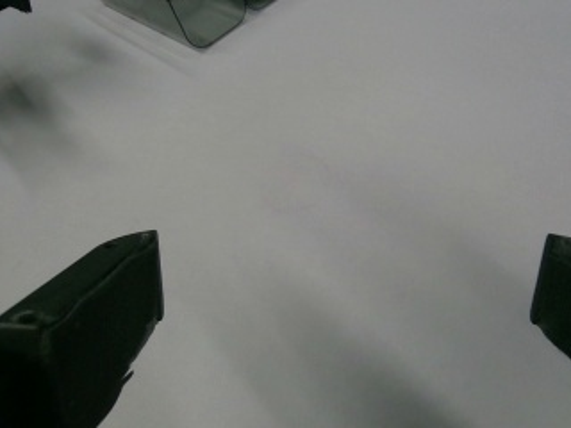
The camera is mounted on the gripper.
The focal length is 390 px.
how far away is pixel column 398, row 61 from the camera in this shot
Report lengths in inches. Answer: 9.7 in.
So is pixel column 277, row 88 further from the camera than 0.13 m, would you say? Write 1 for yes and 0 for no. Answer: 1
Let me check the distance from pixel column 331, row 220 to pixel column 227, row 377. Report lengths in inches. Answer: 3.3 in.
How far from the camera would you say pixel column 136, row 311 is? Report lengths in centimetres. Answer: 8.1 cm.
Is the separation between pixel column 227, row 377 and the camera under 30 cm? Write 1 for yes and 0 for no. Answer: 1
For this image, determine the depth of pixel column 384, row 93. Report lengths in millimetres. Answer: 233 mm.
